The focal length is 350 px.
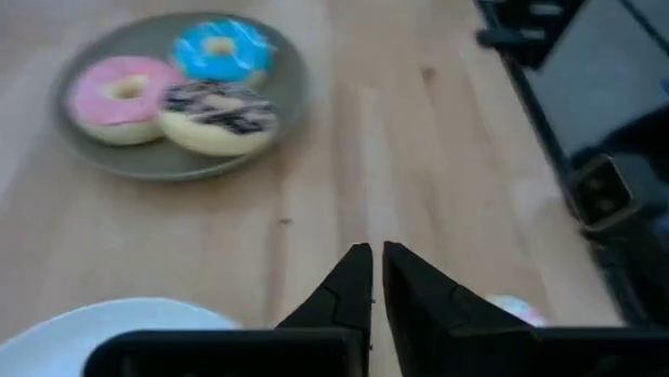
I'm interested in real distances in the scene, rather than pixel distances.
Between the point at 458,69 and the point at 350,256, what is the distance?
321 millimetres

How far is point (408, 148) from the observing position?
298 millimetres

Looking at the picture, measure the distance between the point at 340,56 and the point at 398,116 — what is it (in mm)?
94

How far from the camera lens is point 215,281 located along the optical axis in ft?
0.76

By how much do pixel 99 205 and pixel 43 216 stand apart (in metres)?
0.04

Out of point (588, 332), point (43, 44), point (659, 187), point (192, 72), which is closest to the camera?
point (588, 332)

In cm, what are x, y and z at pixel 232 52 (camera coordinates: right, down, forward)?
(-8.7, -11.6, 29.9)

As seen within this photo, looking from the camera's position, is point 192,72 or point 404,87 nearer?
point 192,72

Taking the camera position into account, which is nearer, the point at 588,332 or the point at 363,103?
the point at 588,332

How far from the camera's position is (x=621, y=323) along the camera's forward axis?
0.23m

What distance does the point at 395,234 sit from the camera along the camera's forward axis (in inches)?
10.10

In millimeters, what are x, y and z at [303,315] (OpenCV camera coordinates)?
(-5, 23, 63)

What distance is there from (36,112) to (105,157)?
0.326 feet

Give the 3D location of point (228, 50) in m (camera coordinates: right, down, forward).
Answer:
(-0.090, -0.118, 0.301)

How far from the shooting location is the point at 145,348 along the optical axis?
36 mm

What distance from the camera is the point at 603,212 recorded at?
0.23 m

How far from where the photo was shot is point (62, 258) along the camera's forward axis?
0.750 feet

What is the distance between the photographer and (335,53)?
0.36m

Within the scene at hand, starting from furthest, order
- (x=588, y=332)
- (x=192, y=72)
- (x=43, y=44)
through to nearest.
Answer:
(x=43, y=44)
(x=192, y=72)
(x=588, y=332)

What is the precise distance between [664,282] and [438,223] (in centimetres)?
14.7

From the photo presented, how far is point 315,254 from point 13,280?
0.19 meters

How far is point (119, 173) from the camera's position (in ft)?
0.80

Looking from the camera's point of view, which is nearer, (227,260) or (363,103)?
(227,260)
